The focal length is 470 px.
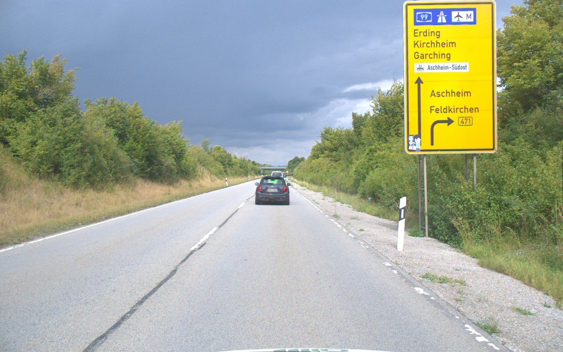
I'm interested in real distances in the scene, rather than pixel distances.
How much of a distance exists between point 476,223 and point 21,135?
2036 cm

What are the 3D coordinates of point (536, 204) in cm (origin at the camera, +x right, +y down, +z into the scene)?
(593, 71, 1123)

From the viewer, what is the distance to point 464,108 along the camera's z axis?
40.5ft

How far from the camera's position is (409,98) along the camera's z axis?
1241 centimetres

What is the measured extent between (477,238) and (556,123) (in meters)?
4.69

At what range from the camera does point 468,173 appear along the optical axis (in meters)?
14.5

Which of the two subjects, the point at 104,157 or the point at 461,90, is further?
the point at 104,157

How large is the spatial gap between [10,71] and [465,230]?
21.9 metres

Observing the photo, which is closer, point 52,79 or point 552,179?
point 552,179

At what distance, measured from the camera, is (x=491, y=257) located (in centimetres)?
858

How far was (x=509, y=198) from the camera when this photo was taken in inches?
441

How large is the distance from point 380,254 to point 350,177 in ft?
97.2

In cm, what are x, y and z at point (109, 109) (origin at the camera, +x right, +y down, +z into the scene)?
(-1390, -474, 3717)

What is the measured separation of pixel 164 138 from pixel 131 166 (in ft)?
28.9

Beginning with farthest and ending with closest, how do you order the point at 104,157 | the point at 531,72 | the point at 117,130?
the point at 117,130
the point at 104,157
the point at 531,72

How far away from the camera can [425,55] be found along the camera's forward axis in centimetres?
1235

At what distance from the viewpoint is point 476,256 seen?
9611 mm

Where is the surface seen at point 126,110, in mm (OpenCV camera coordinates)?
(-12675, -4714, 37534)

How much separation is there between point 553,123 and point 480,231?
426 centimetres

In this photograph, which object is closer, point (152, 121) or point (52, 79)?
point (52, 79)

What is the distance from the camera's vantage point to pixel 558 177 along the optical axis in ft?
35.8

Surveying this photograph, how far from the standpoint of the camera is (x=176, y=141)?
4712 cm

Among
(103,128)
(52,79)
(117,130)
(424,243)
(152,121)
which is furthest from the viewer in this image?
(152,121)
